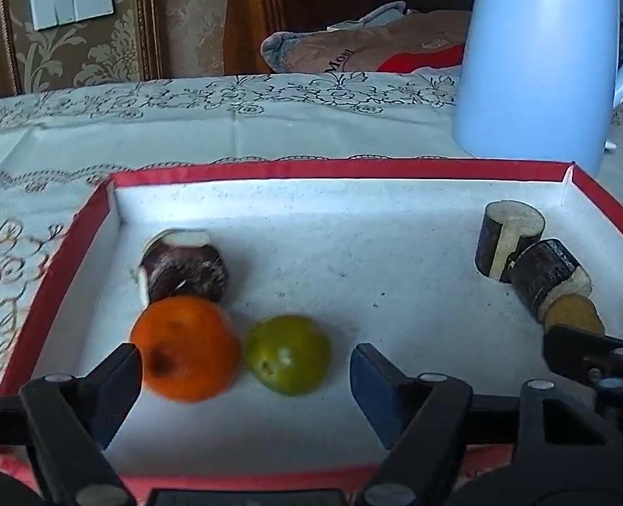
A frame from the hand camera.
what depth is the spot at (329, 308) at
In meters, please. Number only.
0.238
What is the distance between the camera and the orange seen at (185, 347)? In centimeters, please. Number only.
17.4
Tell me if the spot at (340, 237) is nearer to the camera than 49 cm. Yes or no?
yes
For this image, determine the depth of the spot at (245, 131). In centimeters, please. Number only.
42.0
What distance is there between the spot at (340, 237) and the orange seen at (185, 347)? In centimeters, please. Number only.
13.3
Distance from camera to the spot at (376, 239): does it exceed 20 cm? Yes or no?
yes
